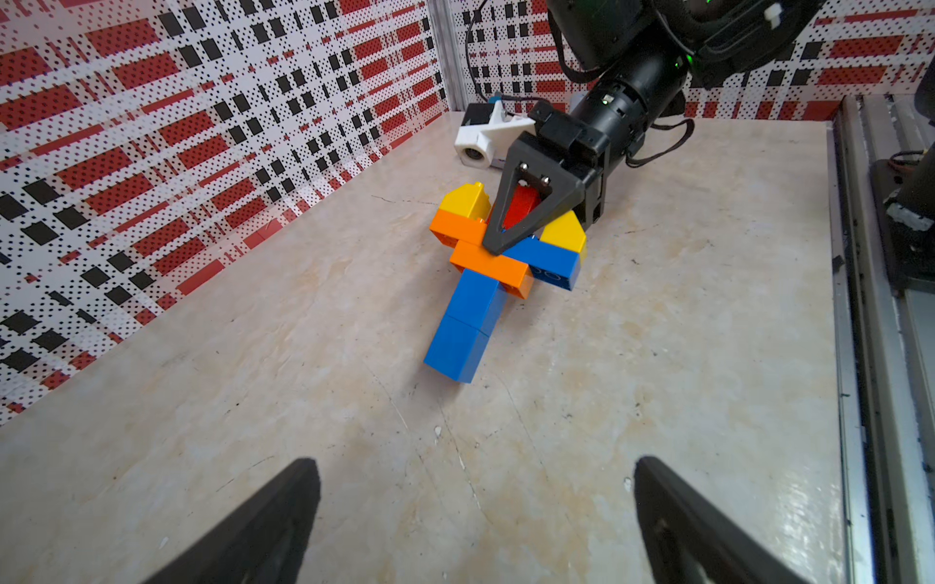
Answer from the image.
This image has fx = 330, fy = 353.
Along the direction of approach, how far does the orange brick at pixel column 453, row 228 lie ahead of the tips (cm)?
20.4cm
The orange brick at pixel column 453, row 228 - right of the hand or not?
no
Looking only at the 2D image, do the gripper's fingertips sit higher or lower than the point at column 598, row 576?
higher
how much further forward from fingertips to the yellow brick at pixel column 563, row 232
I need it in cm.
17.3cm
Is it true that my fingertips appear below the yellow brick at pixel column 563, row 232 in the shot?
yes
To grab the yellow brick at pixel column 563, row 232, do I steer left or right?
right
